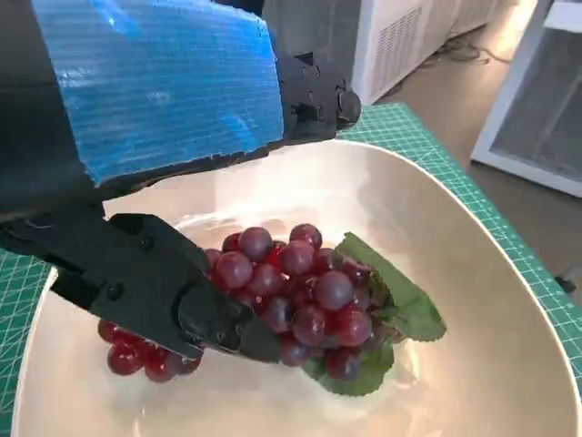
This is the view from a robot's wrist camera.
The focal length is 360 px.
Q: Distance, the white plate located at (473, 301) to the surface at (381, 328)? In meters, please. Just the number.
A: 0.067
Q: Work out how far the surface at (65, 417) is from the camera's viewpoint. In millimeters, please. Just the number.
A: 152
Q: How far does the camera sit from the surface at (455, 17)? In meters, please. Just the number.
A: 2.330
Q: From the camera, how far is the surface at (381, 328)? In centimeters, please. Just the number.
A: 18.2
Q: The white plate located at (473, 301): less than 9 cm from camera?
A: no
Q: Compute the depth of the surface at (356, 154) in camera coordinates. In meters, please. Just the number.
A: 0.264
